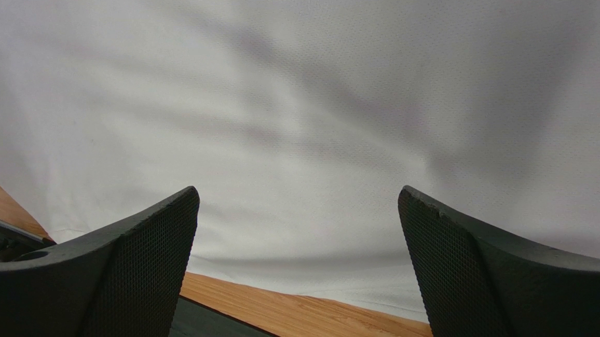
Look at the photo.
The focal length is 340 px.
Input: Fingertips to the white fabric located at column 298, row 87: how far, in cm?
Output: 5.9 cm
